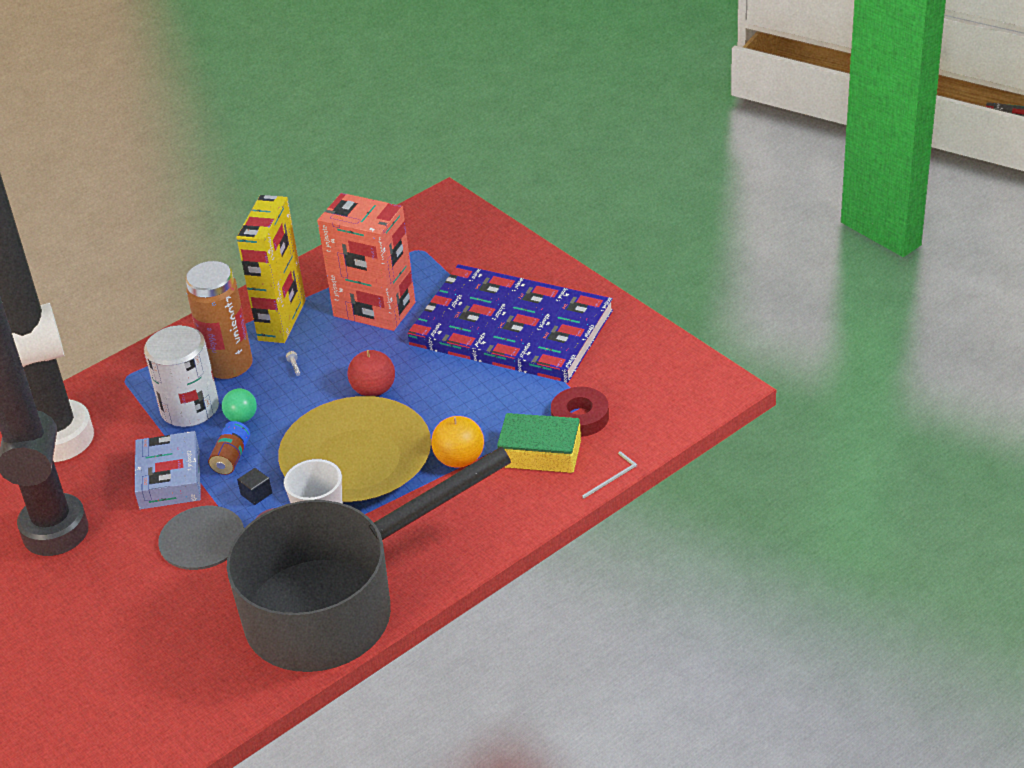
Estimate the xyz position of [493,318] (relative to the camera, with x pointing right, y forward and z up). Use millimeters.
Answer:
(-24, 2376, 85)

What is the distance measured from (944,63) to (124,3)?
6.570 feet

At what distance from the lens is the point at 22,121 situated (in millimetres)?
4105

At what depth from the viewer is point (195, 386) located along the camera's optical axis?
2.247 m

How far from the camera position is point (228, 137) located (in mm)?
3998

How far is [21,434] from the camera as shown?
2.025 meters

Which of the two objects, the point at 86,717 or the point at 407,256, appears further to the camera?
the point at 407,256

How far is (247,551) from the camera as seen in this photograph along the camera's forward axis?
6.645 ft

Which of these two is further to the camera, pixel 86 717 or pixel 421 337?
pixel 421 337

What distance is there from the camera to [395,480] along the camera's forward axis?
85.46 inches

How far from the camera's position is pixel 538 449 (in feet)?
7.091

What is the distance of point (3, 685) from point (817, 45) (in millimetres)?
2616

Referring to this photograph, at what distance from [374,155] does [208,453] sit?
5.763ft

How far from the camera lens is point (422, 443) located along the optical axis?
220.8cm

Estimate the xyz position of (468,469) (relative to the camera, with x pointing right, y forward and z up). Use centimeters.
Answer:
(-4.8, 202.7, -9.5)

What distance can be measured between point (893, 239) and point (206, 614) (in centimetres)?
189.2

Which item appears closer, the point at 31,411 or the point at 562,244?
the point at 31,411
